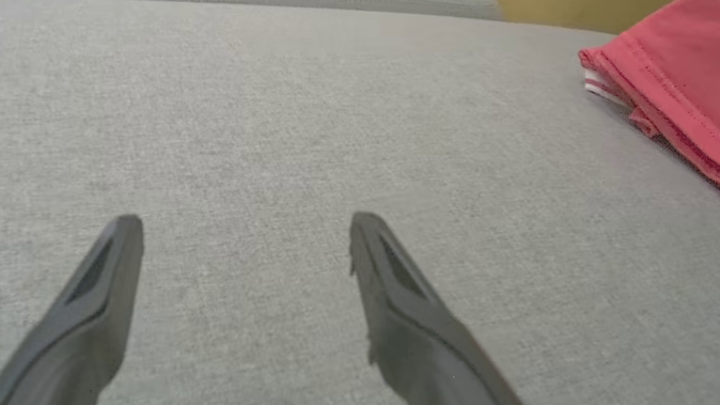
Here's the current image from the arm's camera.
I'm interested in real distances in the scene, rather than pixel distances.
Operator: Please compute the straight-line distance between the spot at pixel column 368, row 230 and the spot at pixel column 107, row 50.
Robot: About 21.7 cm
Operator: Verify: the spot at pixel column 25, row 219 has smaller depth from the camera than the spot at pixel column 645, row 81. (Y/N)
Robot: Y
Operator: Of the two, the spot at pixel column 368, row 230 and the spot at pixel column 329, row 181, which is closest to the camera?
Robot: The spot at pixel column 368, row 230
Operator: What's the depth of the spot at pixel column 561, row 220 in this frame?
Robot: About 25.1 cm
